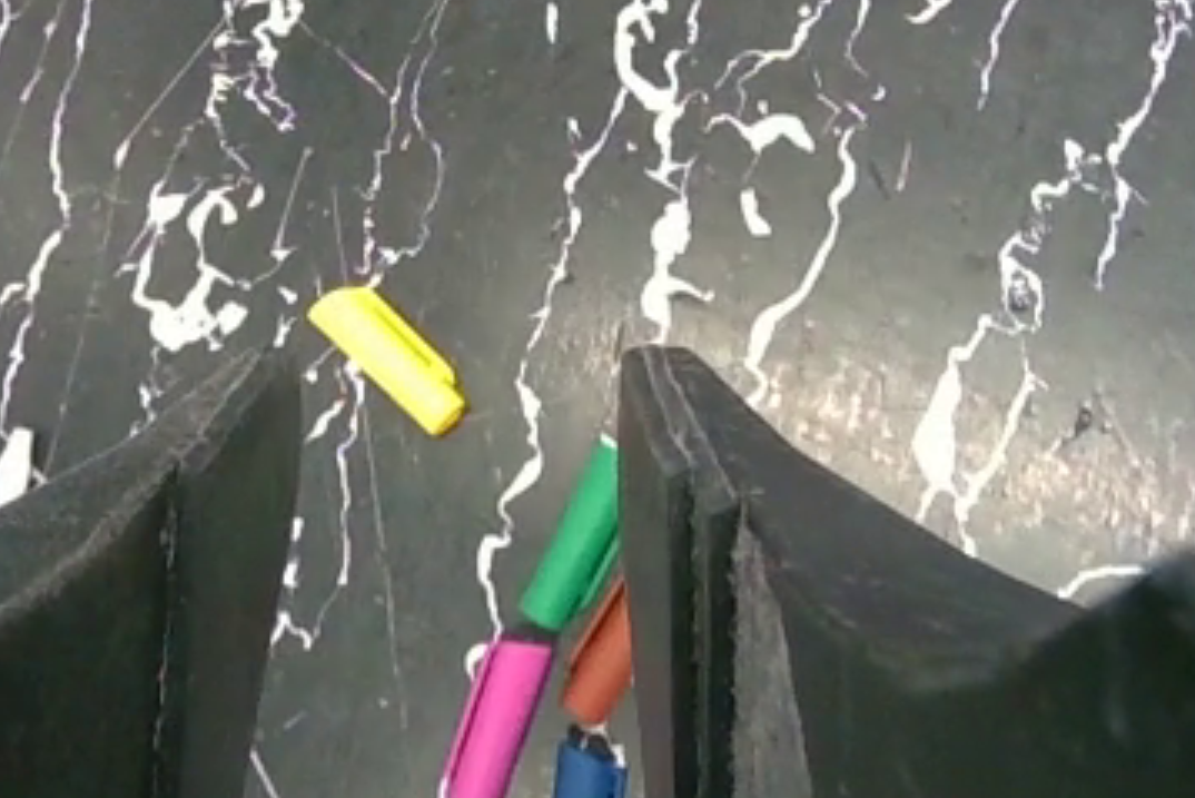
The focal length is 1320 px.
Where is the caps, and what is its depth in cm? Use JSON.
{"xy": [592, 656], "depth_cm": 28.3}
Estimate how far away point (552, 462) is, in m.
0.303
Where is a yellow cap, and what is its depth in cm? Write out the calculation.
Position in the image: (382, 355)
Edges: (327, 290), (459, 422)
Size in the image = √((459 − 327)² + (422 − 290)²) = 187 px
Real size ≈ 4.4 cm
Distance from the camera = focal length × real size / size in the image = 1320 × 4.4 / 187 = 31.1 cm
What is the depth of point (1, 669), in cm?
6.4
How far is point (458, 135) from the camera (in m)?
0.323
